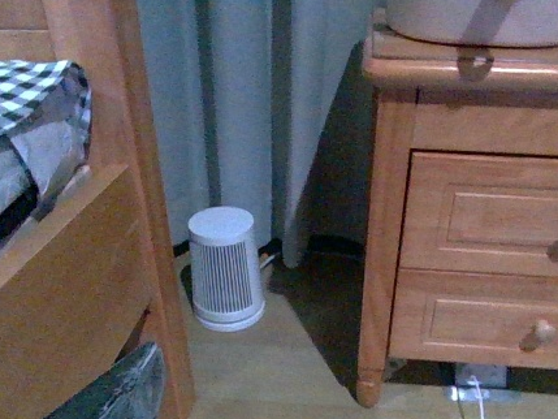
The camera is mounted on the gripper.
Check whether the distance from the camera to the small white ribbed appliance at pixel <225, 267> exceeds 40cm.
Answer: yes
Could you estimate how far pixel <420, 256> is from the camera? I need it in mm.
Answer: About 589mm from the camera.
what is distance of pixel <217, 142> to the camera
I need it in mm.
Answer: Around 900mm.
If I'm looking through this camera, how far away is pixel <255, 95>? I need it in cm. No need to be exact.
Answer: It's about 89cm away.
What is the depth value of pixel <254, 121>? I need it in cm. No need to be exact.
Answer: The depth is 90cm.
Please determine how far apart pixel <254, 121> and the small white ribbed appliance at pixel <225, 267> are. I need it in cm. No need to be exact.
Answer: Approximately 25cm.
